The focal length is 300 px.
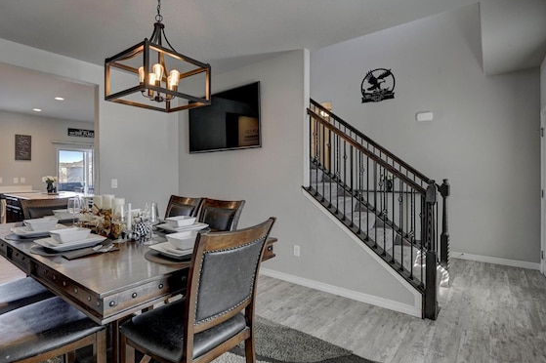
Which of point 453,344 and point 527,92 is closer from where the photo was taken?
point 453,344

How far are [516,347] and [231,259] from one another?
7.50 ft

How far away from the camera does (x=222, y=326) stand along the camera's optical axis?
145 centimetres

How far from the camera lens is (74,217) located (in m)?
2.09

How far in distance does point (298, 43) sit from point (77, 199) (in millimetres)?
2677

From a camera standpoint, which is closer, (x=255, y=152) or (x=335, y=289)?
(x=335, y=289)

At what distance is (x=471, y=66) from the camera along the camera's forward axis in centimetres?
448

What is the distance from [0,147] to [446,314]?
841 centimetres

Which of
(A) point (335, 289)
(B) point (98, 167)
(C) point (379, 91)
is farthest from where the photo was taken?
(C) point (379, 91)

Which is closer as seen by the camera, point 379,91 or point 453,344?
point 453,344

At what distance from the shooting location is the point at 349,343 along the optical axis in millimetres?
2273

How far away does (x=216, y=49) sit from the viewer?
344 centimetres

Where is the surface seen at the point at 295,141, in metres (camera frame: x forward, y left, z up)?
(3.57, -0.25, 0.46)

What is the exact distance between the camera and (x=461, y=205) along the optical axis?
4.61 meters

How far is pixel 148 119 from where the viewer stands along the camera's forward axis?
449cm

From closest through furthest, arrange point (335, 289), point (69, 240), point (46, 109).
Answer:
point (69, 240), point (335, 289), point (46, 109)

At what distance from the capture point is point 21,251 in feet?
5.13

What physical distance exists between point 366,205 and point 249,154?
1.61 meters

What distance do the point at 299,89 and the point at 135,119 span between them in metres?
2.42

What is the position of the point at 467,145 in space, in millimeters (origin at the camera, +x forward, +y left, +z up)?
(4544, -2804, 518)

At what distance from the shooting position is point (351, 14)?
276 cm

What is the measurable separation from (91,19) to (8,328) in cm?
261

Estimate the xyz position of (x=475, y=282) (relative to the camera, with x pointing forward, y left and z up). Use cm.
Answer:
(362, -232, -117)
